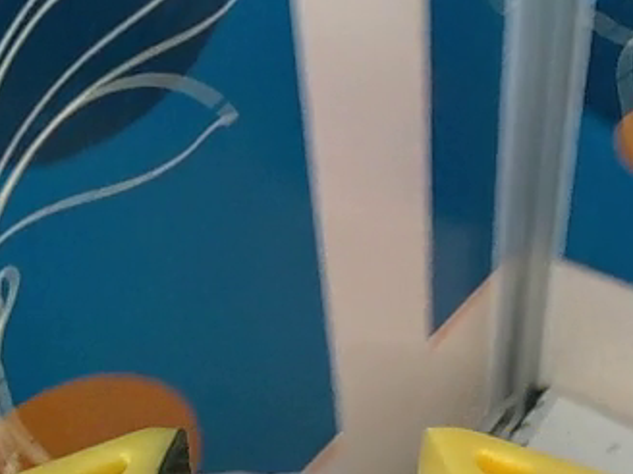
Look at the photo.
Q: Please tell me the depth of the spot at pixel (504, 124) as seen from the camera. (Unit: meters) Leave out the unit.
A: 0.554
Q: From where the camera stands, is the spot at pixel (87, 6) or the spot at pixel (151, 372) closer?
A: spot at pixel (87, 6)
Q: How long would a straight line from the spot at pixel (197, 29) to the spot at pixel (332, 124) be in meters? Leave out the unit.
A: 0.111
Q: How far does the camera sit from the spot at pixel (246, 307) in meters? Leave out the unit.
A: 0.390
Q: is the spot at pixel (197, 29) more distant from the lens than the spot at pixel (332, 124)
A: No
Q: Taking depth into account, what's the distance between the spot at pixel (246, 307) and the spot at pixel (504, 124) in meters? Leave out the unit.
A: 0.266
